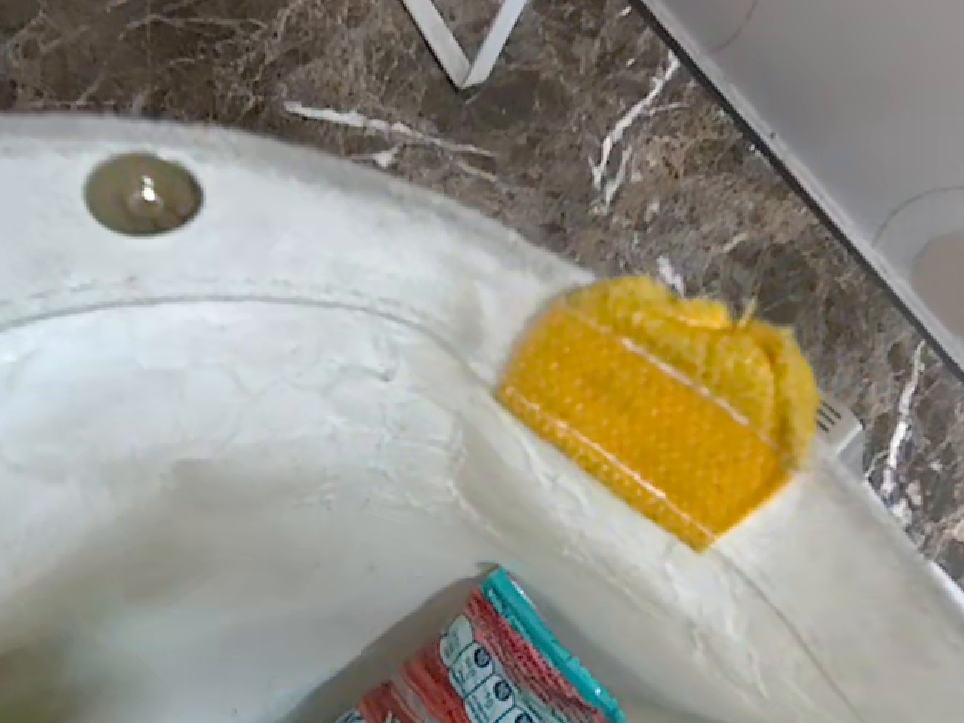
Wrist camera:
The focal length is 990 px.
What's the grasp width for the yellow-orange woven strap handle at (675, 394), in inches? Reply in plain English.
The yellow-orange woven strap handle at (675, 394) measures 1.5 inches across.
